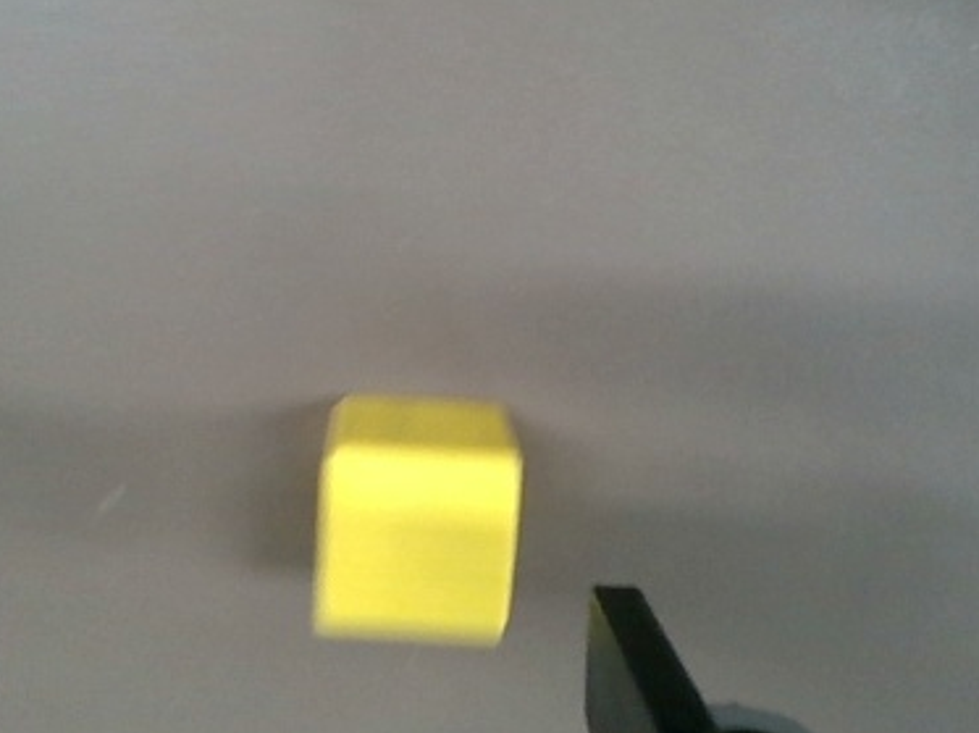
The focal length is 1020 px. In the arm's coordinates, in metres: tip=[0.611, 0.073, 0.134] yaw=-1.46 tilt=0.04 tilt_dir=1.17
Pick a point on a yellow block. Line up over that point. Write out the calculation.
Yellow block: pixel (418, 516)
Where the gripper would land: (335, 431)
Offset right in the image ≈ 0.021 m
Offset up in the image ≈ -0.018 m
Image right, in the arm's axes = (cos(yaw), sin(yaw)) = (cos(-1.46), sin(-1.46)) = (0.111, -0.994)
Image up, in the arm's axes = (-sin(yaw), cos(yaw)) = (0.994, 0.111)
Move = offset right × image right + offset up × image up = 0.021 × (0.111, -0.994) + (-0.018) × (0.994, 0.111) = (-0.016, -0.023) m
Target = tip + move = (0.611, 0.073) + (-0.016, -0.023) = (0.595, 0.050) m
Length of the move = √((-0.016)² + (-0.023)²) = 0.028 m
Lined up before moving (within 0.02 m)? 0.028 ≥ 0.02, so no
